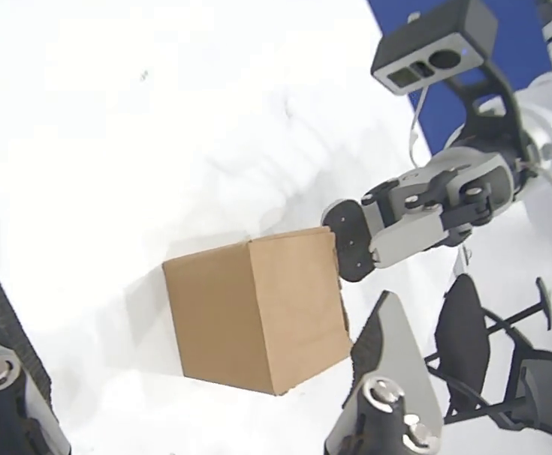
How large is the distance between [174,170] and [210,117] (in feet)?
0.211

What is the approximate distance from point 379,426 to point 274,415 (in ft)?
0.772

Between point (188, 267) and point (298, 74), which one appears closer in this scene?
point (188, 267)

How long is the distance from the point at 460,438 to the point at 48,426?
10.391ft

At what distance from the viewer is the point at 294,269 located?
0.206 meters

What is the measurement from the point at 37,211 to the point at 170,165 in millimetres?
101

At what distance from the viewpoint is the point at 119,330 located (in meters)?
0.199

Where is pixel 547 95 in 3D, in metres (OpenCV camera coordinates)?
(0.222, -0.108, 0.354)

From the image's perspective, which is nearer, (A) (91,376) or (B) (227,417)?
(A) (91,376)

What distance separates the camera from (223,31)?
0.330 meters

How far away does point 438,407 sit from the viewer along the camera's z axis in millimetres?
91

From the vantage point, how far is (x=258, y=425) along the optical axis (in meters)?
0.269

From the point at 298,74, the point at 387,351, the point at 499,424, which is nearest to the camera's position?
the point at 387,351

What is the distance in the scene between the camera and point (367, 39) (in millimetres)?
554

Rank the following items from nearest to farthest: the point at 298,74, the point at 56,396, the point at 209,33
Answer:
the point at 56,396
the point at 209,33
the point at 298,74

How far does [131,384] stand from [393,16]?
4.864 feet

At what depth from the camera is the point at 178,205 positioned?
254 millimetres

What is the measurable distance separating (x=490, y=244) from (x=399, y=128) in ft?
10.944

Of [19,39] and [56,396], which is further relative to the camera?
[19,39]

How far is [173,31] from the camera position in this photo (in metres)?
0.285

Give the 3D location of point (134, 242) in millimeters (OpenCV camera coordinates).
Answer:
(-90, 8, 221)

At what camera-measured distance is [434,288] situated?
22.56 inches

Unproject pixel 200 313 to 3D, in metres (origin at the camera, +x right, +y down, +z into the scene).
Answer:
(-0.044, 0.051, 0.210)
